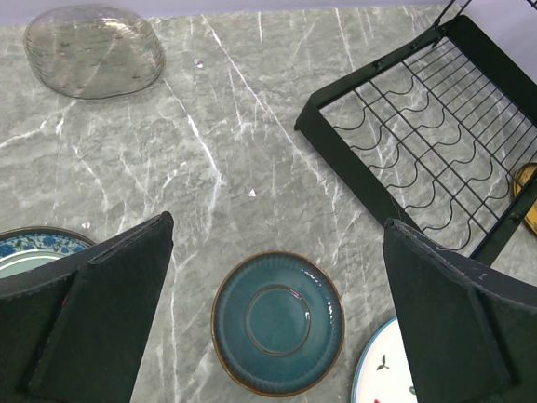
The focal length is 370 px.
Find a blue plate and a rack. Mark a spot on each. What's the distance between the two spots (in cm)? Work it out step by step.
Blue plate: at (277, 324), depth ≈ 37.6 cm
Rack: at (428, 130), depth ≈ 57.4 cm
Gap in the image plane ≈ 32.5 cm
Depth gap = 57.4 - 37.6 = 19.8 cm
Straight-line distance = √(gap in the image plane² + depth gap²) = √(32.5² + 19.8²) = 38.1 cm
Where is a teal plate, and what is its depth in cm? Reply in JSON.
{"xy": [27, 248], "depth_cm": 33.1}
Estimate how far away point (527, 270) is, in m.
0.519
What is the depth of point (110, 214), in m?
0.375
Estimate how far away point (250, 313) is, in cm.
37.3
